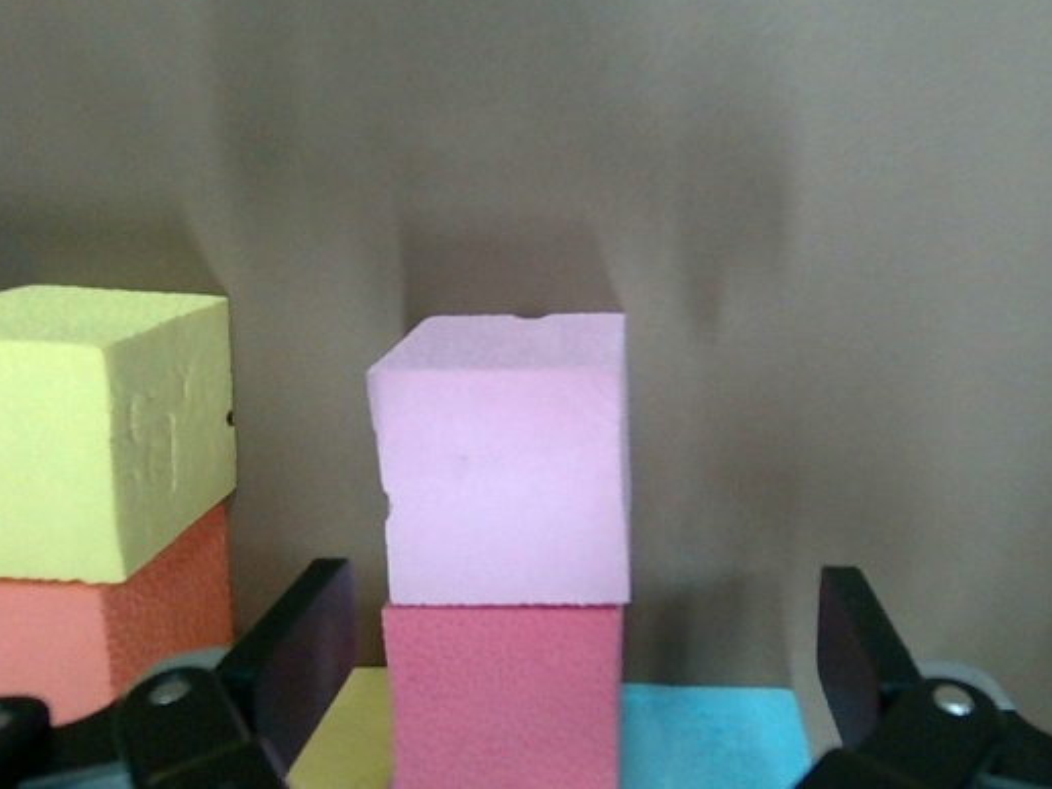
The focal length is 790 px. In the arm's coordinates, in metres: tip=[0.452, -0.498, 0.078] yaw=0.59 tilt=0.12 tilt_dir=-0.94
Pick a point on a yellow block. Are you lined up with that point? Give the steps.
Yellow block: at (104, 382)
Spot straight below the gripper: (593, 554)
Gap right in the image ≈ -0.113 m
Gap up in the image ≈ 0.042 m
Image right, in the arm's axes = (cos(yaw), sin(yaw)) = (cos(0.59), sin(0.59)) = (0.831, 0.556)
Image up, in the arm's axes = (-sin(yaw), cos(yaw)) = (-0.556, 0.831)
Move = gap right × image right + gap up × image up = -0.113 × (0.831, 0.556) + 0.042 × (-0.556, 0.831) = (-0.117, -0.028) m
Target = tip + move = (0.452, -0.498) + (-0.117, -0.028) = (0.335, -0.526) m
Length of the move = √((-0.117)² + (-0.028)²) = 0.120 m
Lined up (within 0.02 m)? 0.120 ≥ 0.02, so no
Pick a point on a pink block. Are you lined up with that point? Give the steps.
Pink block: at (498, 410)
Spot straight below the gripper: (593, 554)
Gap right in the image ≈ -0.020 m
Gap up in the image ≈ 0.036 m
Image right, in the arm's axes = (cos(yaw), sin(yaw)) = (cos(0.59), sin(0.59)) = (0.831, 0.556)
Image up, in the arm's axes = (-sin(yaw), cos(yaw)) = (-0.556, 0.831)
Move = gap right × image right + gap up × image up = -0.020 × (0.831, 0.556) + 0.036 × (-0.556, 0.831) = (-0.037, 0.019) m
Target = tip + move = (0.452, -0.498) + (-0.037, 0.019) = (0.415, -0.479) m
Length of the move = √((-0.037)² + 0.019²) = 0.042 m
Lined up (within 0.02 m)? 0.042 ≥ 0.02, so no
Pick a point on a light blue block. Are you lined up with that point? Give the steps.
Light blue block: at (688, 737)
Spot straight below the gripper: (593, 554)
Gap right in the image ≈ 0.024 m
Gap up in the image ≈ -0.090 m
Image right, in the arm's axes = (cos(yaw), sin(yaw)) = (cos(0.59), sin(0.59)) = (0.831, 0.556)
Image up, in the arm's axes = (-sin(yaw), cos(yaw)) = (-0.556, 0.831)
Move = gap right × image right + gap up × image up = 0.024 × (0.831, 0.556) + (-0.090) × (-0.556, 0.831) = (0.070, -0.061) m
Target = tip + move = (0.452, -0.498) + (0.070, -0.061) = (0.522, -0.559) m
Length of the move = √(0.070² + (-0.061)²) = 0.093 m
Lined up (within 0.02 m)? 0.093 ≥ 0.02, so no
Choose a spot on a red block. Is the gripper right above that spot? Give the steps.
Red block: at (72, 645)
Spot straight below the gripper: (593, 554)
Gap right in the image ≈ -0.134 m
Gap up in the image ≈ -0.027 m
Image right, in the arm's axes = (cos(yaw), sin(yaw)) = (cos(0.59), sin(0.59)) = (0.831, 0.556)
Image up, in the arm's axes = (-sin(yaw), cos(yaw)) = (-0.556, 0.831)
Move = gap right × image right + gap up × image up = -0.134 × (0.831, 0.556) + (-0.027) × (-0.556, 0.831) = (-0.096, -0.097) m
Target = tip + move = (0.452, -0.498) + (-0.096, -0.097) = (0.356, -0.595) m
Length of the move = √((-0.096)² + (-0.097)²) = 0.136 m
Lined up (within 0.02 m)? 0.136 ≥ 0.02, so no
